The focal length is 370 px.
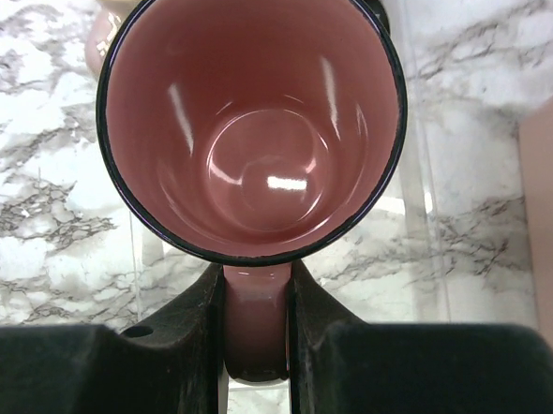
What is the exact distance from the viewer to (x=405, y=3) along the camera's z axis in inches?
12.18

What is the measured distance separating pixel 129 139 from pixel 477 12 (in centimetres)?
31.6

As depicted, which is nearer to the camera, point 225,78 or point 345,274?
point 225,78

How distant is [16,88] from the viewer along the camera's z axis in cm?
34.9

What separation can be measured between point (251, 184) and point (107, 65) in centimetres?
6.9

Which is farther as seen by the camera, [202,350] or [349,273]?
[349,273]

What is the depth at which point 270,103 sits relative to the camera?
0.150 metres

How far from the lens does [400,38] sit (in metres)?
0.308

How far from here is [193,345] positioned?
2.89 inches

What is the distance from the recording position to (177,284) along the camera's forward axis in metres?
0.318

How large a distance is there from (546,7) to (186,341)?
37.6cm

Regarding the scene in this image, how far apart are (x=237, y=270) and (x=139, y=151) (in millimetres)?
48

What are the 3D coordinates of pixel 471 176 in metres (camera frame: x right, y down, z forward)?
(0.158, -0.025, 0.294)

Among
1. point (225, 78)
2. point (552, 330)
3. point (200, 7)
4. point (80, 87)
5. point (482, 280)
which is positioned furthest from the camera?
point (80, 87)

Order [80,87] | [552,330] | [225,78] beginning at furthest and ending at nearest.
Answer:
[80,87] → [552,330] → [225,78]

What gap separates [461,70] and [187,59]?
0.262 meters

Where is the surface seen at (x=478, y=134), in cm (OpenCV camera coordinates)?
(16.4, -5.9, 29.5)

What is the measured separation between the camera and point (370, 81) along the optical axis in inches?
4.31

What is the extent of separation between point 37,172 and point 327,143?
1.017 ft

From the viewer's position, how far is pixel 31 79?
34.7 cm

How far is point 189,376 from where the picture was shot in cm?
7.0

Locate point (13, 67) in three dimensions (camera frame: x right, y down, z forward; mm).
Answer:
(-251, -133, 350)

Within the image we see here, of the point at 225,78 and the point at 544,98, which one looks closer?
the point at 225,78
